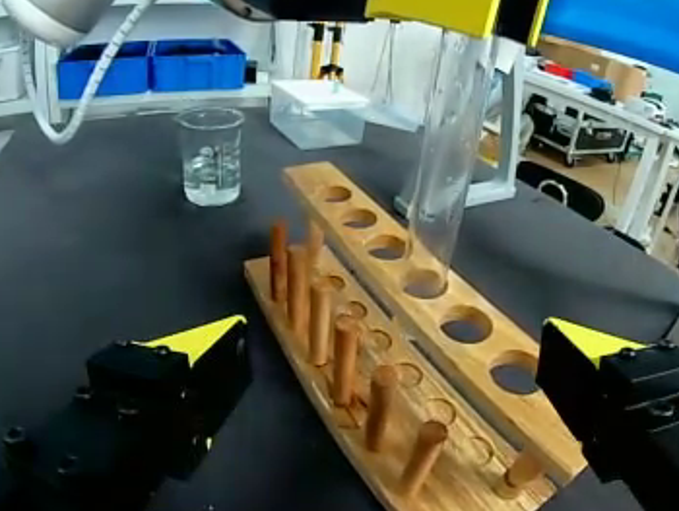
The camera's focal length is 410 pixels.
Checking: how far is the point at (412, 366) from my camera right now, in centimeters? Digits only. 23.1
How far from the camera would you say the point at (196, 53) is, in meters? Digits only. 1.814
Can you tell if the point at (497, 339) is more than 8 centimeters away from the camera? yep
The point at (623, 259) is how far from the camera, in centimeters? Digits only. 36.2
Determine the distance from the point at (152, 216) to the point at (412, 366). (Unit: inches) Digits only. 10.7
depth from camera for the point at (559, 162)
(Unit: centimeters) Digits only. 293.1
